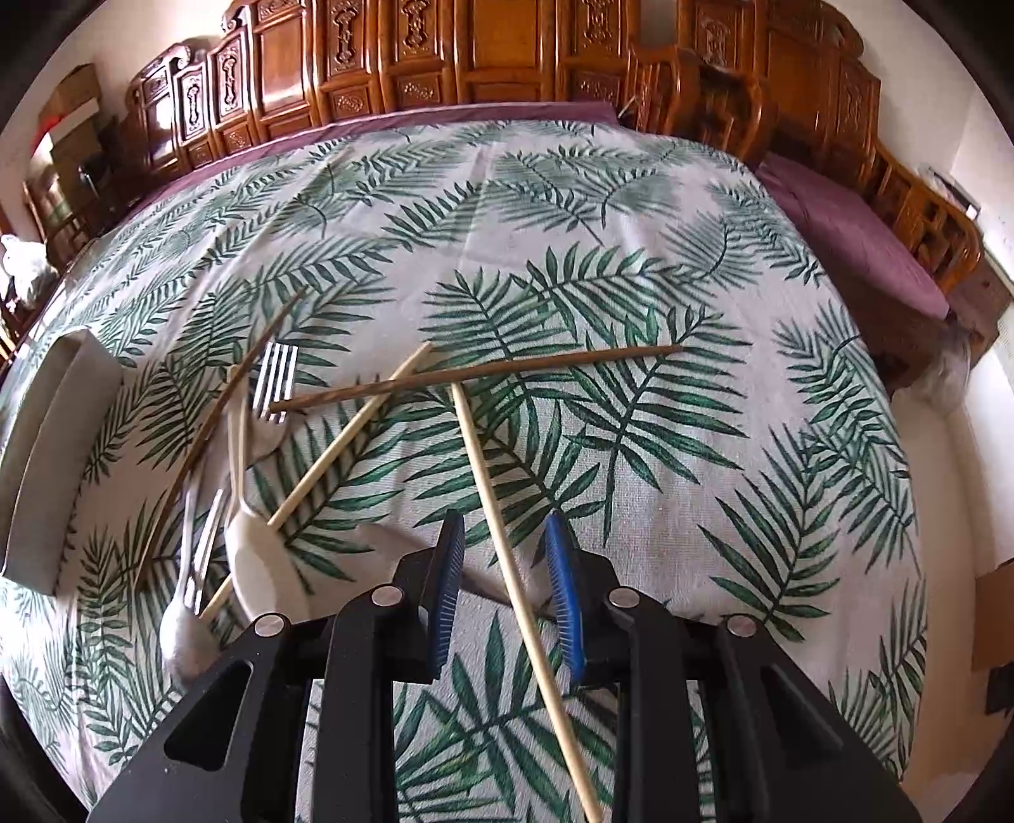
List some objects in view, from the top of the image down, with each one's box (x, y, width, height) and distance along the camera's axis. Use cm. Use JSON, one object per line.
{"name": "purple seat cushion", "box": [128, 100, 491, 119], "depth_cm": 68.8}
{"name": "light wooden chopstick", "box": [132, 288, 173, 303], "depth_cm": 18.2}
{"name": "silver fork", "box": [194, 341, 104, 274], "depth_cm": 18.2}
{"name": "light wooden chopstick", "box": [200, 342, 233, 281], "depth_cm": 16.8}
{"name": "white plastic spoon", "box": [226, 402, 83, 221], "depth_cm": 11.9}

